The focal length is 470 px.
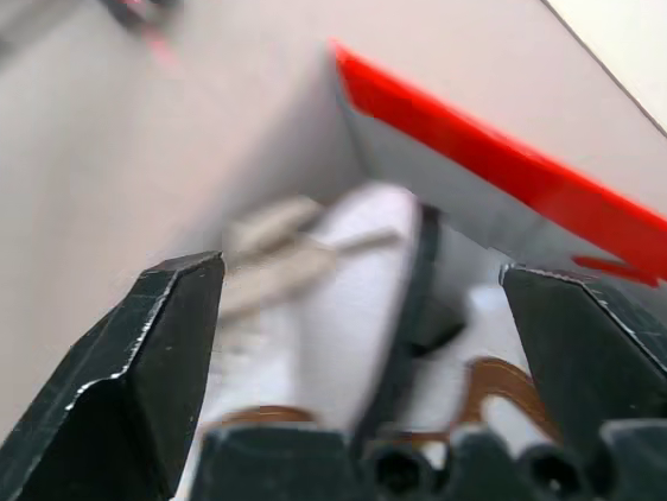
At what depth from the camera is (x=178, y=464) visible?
70 mm

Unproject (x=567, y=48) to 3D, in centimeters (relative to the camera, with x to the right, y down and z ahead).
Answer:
(10.8, -9.3, 21.4)

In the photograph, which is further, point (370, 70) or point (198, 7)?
point (198, 7)

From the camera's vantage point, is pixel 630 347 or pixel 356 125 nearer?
pixel 630 347

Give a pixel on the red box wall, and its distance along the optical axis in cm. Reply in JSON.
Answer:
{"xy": [526, 179], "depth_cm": 12.8}

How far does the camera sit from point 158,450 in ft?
0.211

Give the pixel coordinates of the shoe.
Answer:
(348, 287)

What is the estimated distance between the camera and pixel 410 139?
0.144 metres

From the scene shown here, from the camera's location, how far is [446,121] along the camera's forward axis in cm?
12.3

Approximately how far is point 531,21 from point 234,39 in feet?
0.480

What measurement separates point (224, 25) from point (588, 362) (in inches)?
9.44

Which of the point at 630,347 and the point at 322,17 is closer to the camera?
the point at 630,347

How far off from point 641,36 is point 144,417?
251 millimetres

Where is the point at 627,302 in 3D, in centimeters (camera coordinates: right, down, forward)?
(4.5, 0.8, 7.2)

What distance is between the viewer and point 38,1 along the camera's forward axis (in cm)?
26.7

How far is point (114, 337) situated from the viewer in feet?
0.206

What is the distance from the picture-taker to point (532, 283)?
3.62 inches

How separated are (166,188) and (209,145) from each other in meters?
0.029

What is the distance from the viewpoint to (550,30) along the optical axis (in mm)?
218
